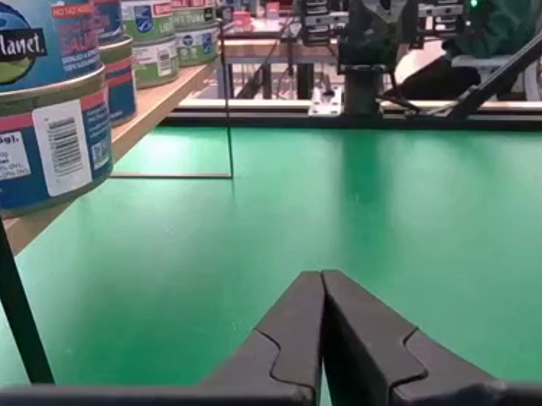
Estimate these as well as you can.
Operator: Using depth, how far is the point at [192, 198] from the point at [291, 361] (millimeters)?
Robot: Just about 496 mm.
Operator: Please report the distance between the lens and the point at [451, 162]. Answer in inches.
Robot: About 24.3 in.
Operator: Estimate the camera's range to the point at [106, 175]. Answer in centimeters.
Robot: Roughly 20.5 cm from the viewpoint.
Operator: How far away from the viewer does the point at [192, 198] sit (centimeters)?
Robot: It's roughly 54.9 cm from the lens.
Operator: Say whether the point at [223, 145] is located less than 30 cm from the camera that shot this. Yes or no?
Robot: No.
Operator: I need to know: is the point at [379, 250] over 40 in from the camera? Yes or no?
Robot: No.
